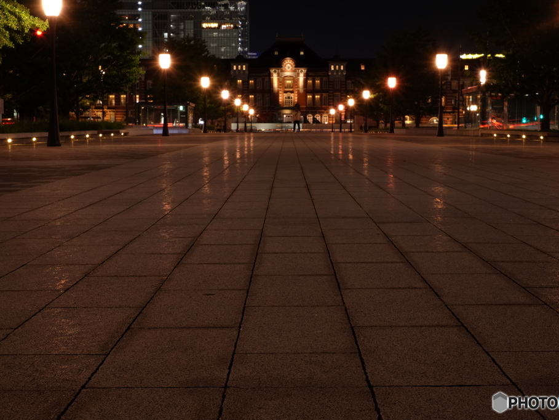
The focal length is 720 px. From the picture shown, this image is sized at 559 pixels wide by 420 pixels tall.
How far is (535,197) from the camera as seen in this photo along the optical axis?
12184 mm

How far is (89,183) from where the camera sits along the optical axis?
14.9 metres

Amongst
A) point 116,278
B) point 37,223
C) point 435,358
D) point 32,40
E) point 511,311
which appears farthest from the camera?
point 32,40

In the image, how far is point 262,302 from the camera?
17.6 ft

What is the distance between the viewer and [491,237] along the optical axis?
323 inches

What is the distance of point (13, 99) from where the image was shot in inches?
1841

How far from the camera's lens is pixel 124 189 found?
45.0ft

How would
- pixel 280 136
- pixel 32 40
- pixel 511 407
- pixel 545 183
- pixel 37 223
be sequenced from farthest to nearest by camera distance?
pixel 280 136
pixel 32 40
pixel 545 183
pixel 37 223
pixel 511 407

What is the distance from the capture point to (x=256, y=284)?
5.97 meters

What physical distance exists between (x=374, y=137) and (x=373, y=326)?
47.2 metres

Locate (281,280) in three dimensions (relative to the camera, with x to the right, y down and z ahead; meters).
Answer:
(0.02, 0.59, 6.09)

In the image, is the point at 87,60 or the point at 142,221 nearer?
the point at 142,221

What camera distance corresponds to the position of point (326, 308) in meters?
5.20

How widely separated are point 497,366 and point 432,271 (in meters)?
2.49

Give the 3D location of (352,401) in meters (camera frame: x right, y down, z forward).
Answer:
(0.35, 0.93, 3.51)

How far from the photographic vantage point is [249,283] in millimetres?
6002

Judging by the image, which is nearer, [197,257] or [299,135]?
[197,257]

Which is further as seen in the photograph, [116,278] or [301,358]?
[116,278]

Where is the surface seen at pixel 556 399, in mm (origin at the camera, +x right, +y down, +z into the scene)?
(1340, 916, 3491)

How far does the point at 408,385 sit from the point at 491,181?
1214cm

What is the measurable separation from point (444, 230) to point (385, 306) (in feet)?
12.3

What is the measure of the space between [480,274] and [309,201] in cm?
571

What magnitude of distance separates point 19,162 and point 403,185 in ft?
40.2
